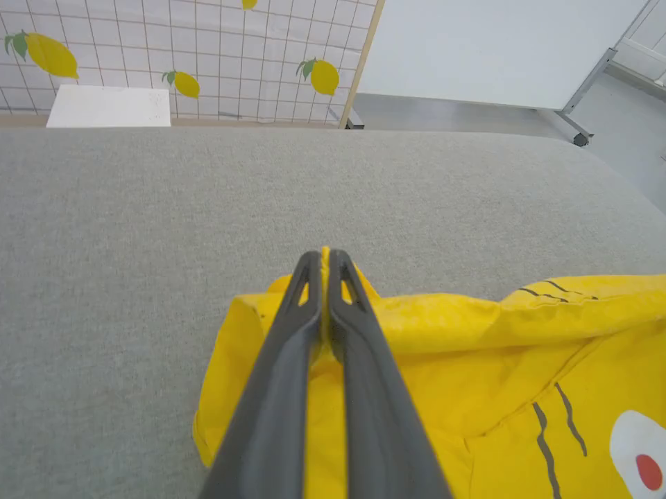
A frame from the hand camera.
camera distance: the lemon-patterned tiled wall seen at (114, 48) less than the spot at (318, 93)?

yes

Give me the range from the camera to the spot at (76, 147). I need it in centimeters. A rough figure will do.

About 28 cm.

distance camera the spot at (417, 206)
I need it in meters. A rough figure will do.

The camera is 0.35 m from the spot at (417, 206).

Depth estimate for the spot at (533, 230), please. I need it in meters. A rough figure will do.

Maybe 0.38 m.

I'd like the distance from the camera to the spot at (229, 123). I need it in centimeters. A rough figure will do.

87 cm.

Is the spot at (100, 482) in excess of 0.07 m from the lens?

yes

